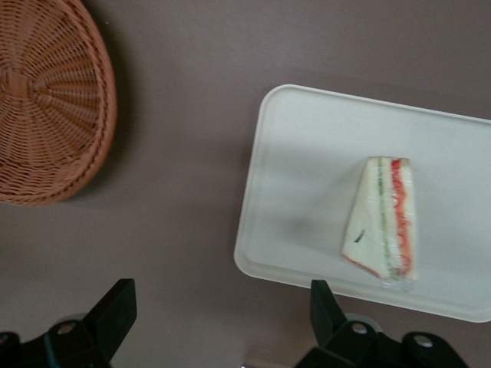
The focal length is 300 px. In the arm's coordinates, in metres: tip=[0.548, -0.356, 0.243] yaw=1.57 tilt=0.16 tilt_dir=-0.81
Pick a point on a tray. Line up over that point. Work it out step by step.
Tray: pixel (307, 153)
Where the gripper would land: (257, 178)
Error right in the image ≈ 0.062 m
Error up in the image ≈ 0.033 m
Image right, in the arm's axes = (cos(yaw), sin(yaw)) = (cos(1.57), sin(1.57)) = (0.001, 1.000)
Image up, in the arm's axes = (-sin(yaw), cos(yaw)) = (-1.000, 0.001)
Move = error right × image right + error up × image up = 0.062 × (0.001, 1.000) + 0.033 × (-1.000, 0.001) = (-0.033, 0.062) m
Goal = tip + move = (0.548, -0.356) + (-0.033, 0.062) = (0.515, -0.294) m
Length of the move = √((-0.033)² + 0.062²) = 0.070 m
Already lined up (within 0.02 m)? 0.070 ≥ 0.02, so no
